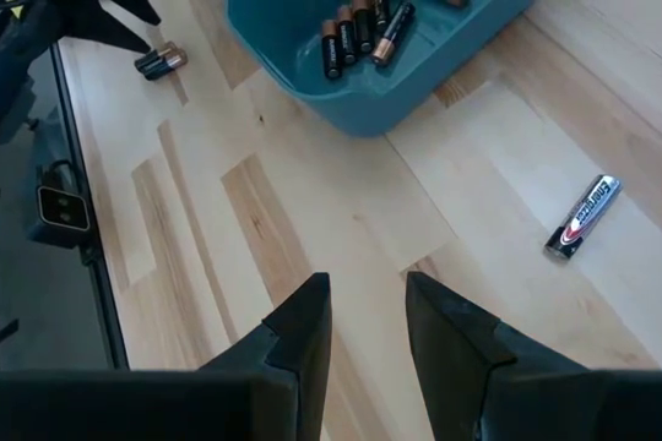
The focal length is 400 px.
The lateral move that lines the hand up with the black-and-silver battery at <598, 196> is 0.13m right.
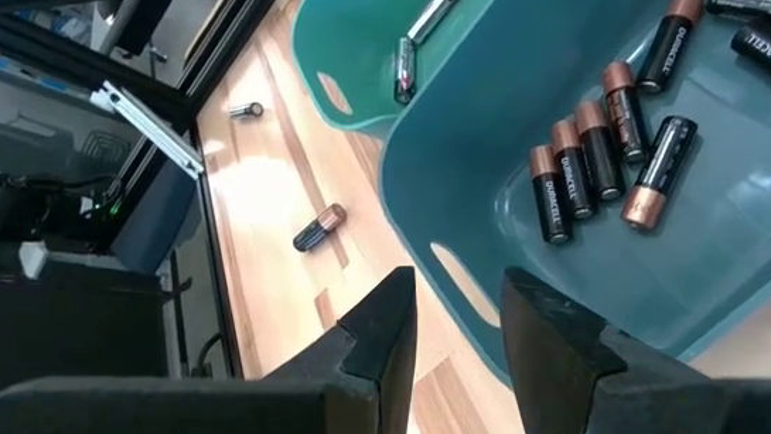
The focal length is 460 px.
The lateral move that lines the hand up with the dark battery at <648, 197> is 0.09m right.
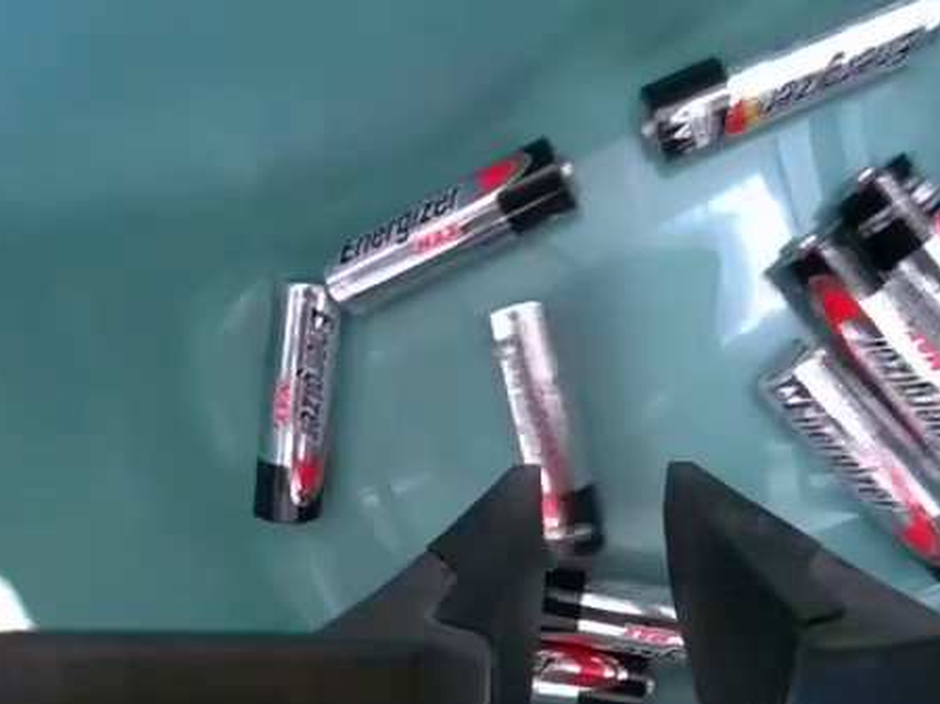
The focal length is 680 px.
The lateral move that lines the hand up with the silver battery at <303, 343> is 0.06m left.
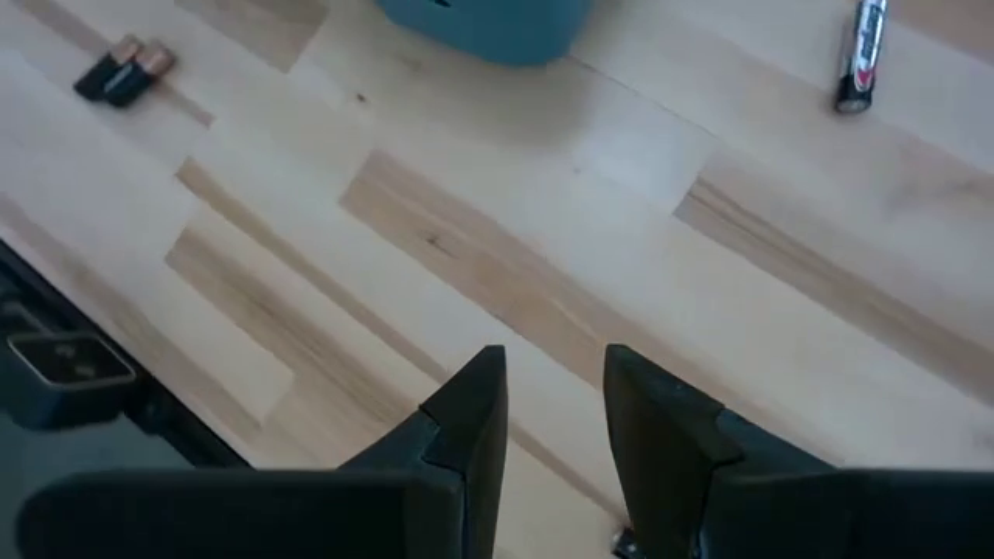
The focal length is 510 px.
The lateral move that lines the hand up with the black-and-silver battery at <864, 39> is 0.15m right.
